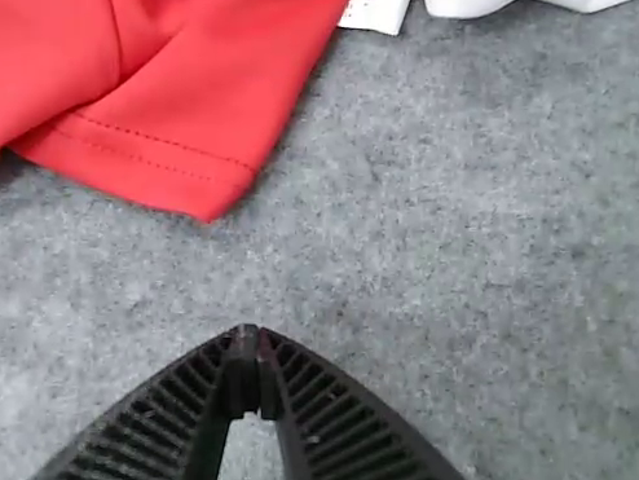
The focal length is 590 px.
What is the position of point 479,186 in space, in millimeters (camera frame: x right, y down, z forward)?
(40, -13, 153)

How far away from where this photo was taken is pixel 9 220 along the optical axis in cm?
16.0

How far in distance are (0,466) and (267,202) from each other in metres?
0.10

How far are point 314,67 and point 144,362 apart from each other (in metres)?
0.09

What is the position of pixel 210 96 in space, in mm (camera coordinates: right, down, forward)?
(-28, -37, 151)

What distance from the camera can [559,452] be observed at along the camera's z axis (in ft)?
0.45

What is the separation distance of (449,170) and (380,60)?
36 millimetres

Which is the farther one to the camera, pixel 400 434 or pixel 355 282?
pixel 355 282

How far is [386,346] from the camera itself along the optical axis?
0.477 feet

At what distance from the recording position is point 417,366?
144 millimetres

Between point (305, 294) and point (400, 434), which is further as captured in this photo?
point (305, 294)

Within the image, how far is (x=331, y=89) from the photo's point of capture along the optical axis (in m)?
0.16

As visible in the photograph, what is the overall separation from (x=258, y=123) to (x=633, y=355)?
10.5 cm

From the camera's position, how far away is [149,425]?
0.307ft

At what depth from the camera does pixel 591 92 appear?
0.515 feet

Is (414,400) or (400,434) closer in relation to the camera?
(400,434)

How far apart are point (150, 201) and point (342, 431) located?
0.272 feet

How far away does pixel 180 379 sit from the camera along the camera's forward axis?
0.11 meters

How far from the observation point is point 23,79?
0.14m

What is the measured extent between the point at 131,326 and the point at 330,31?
9.5 cm

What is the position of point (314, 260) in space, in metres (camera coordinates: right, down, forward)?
(-0.001, 0.005, 0.151)
